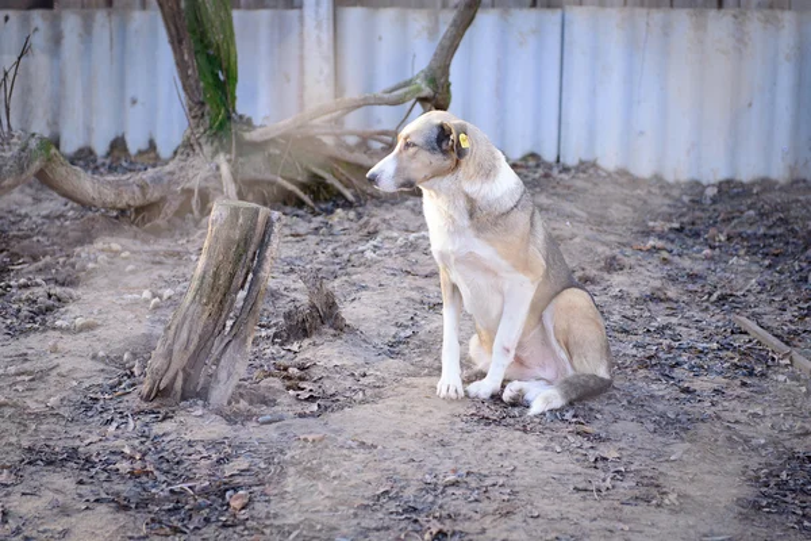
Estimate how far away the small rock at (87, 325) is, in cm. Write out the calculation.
Edges: (72, 328), (99, 324)
Actual span ≈ 15.4 cm
Apparent span = √((99 − 72)² + (328 − 324)²) = 27 px
Focal length ≈ 1000 px
Depth = focal length × actual span ÷ apparent span = 1000 × 15.4 ÷ 27 = 570.4 cm
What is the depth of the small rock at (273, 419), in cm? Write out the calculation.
Edges: (256, 421), (285, 416)
Actual span ≈ 13.5 cm
Apparent span = √((285 − 256)² + (421 − 416)²) = 29 px
Depth = focal length × actual span ÷ apparent span = 1000 × 13.5 ÷ 29 = 465.5 cm
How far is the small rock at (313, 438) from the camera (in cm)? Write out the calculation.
Edges: (298, 438), (325, 438)
Actual span ≈ 11.4 cm
Apparent span = 325 − 298 = 27 px
Depth = focal length × actual span ÷ apparent span = 1000 × 11.4 ÷ 27 = 422.2 cm
